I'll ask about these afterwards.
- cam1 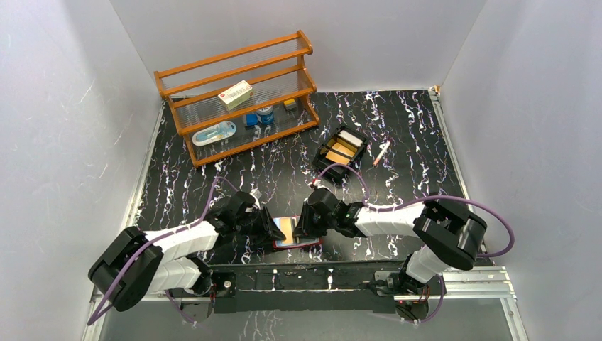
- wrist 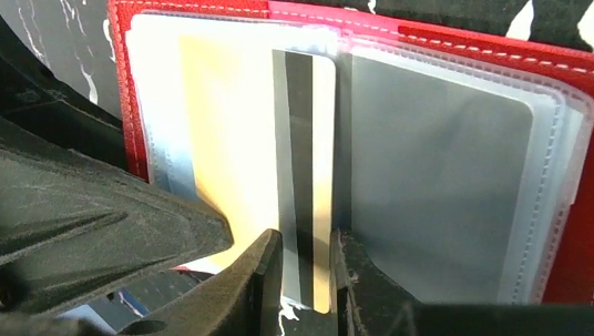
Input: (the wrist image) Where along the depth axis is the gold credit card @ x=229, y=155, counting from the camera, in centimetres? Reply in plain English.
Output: Looks like 15.5cm.
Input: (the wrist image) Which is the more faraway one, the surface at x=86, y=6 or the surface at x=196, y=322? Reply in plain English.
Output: Probably the surface at x=86, y=6.
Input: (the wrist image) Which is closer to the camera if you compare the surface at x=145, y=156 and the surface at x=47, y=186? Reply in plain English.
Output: The surface at x=47, y=186, by the look of it.
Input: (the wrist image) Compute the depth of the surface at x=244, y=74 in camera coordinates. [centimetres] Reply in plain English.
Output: About 13.9cm.
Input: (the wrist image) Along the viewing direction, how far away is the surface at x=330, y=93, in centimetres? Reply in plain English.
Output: 12.5cm.
